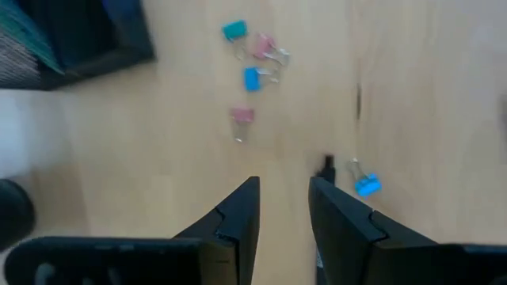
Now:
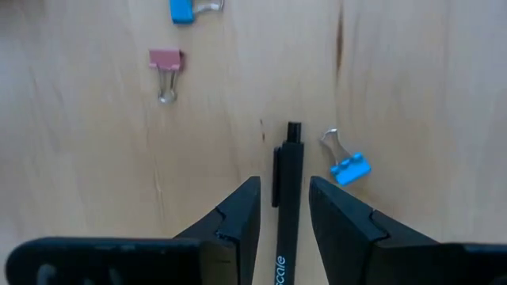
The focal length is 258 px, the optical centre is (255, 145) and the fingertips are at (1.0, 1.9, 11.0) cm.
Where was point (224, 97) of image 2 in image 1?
[280, 139]
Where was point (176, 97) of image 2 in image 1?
[247, 138]
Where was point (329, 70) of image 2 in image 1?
[352, 120]
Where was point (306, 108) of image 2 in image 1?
[337, 146]
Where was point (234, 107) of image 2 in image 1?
[287, 145]
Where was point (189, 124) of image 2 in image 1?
[256, 156]
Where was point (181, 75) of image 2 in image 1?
[251, 124]
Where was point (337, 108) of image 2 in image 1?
[357, 145]
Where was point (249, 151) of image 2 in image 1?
[297, 175]
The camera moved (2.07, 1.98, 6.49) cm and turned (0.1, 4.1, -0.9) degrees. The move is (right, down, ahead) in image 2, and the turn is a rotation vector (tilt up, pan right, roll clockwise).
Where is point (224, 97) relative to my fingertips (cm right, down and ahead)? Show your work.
Same point in image 1: (280, 139)
Lens distortion: small
Without the rotation = (280, 139) rotated by (-0.1, -4.1, 0.9) degrees = (262, 140)
Shift in y = 140 - 97 = 43 px
Pixels from centre = 140 - 145 = -5 px
Depth = (focal length × move down - pixels from centre × move ahead) / shift = (258 × 1.98 - (-5) × 6.49) / 43 = (510.84 - (-32.45)) / 43 = 543.29 / 43 = 12.6 cm
Right of the camera = (x - centre x) × depth / focal length = (224 - 255) × 12.6 / 258 = -1.5 cm
Down from the camera = (y - centre y) × depth / focal length = (97 - 145) × 12.6 / 258 = -2.3 cm
Offset = (right, down, depth) - fingertips = (-1.5, -2.3, 12.6) - (1.0, 1.9, 11.0) = (-2.5, -4.2, 1.6) cm
Would the fingertips close on that exact spot? no
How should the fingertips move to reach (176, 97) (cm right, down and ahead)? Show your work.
Same point in image 1: (247, 138)
Lens distortion: small
Without the rotation = (247, 138) rotated by (-0.1, -4.1, 0.9) degrees = (229, 138)
Shift in x = 229 - 176 = 53 px
Pixels from centre = 229 - 255 = -26 px
Depth = (focal length × move right - pixels from centre × move ahead) / shift = (258 × 2.07 - (-26) × 6.49) / 53 = (534.06 - (-168.74)) / 53 = 702.8 / 53 = 13.3 cm
Right of the camera = (x - centre x) × depth / focal length = (176 - 255) × 13.3 / 258 = -4.1 cm
Down from the camera = (y - centre y) × depth / focal length = (97 - 145) × 13.3 / 258 = -2.5 cm
Offset = (right, down, depth) - fingertips = (-4.1, -2.5, 13.3) - (1.0, 1.9, 11.0) = (-5.1, -4.4, 2.3) cm
Would the fingertips close on that exact spot? no
